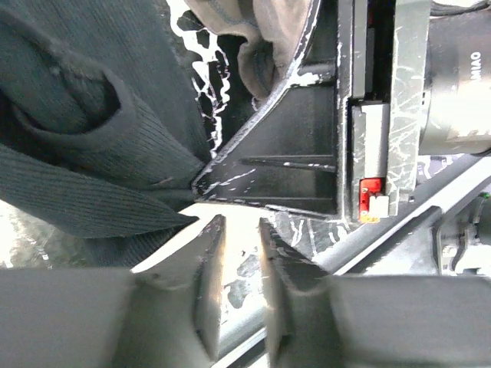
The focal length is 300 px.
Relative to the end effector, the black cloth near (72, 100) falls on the left.
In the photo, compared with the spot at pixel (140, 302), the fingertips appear higher.
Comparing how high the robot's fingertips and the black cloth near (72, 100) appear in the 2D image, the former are lower.
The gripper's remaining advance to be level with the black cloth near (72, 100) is 1.1 inches.
